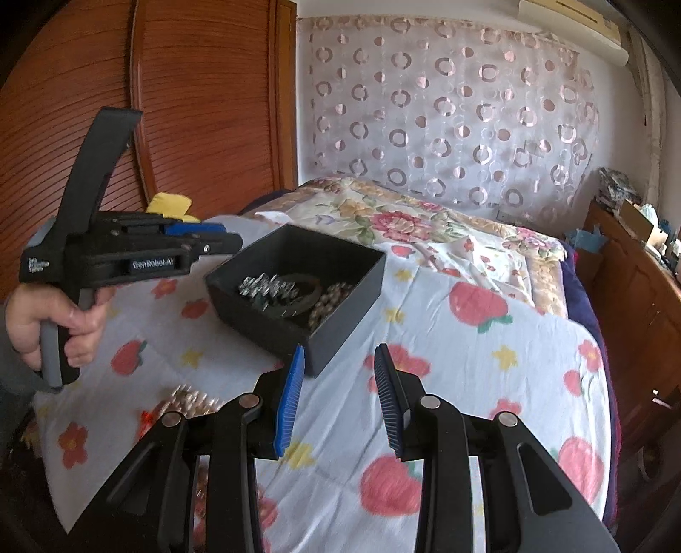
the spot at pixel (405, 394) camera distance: 82 mm
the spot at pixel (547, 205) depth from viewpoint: 1398 mm
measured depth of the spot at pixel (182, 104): 637 mm
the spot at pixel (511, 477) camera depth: 42 mm
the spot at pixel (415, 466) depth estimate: 145 mm
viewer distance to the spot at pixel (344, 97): 1666 mm
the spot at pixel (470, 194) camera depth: 1707 mm
